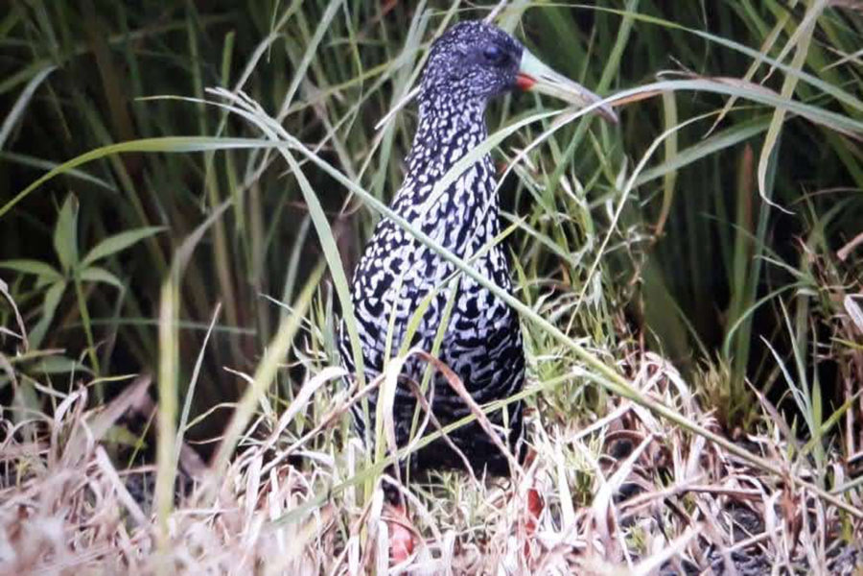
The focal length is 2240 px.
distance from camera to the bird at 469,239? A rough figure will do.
915 millimeters
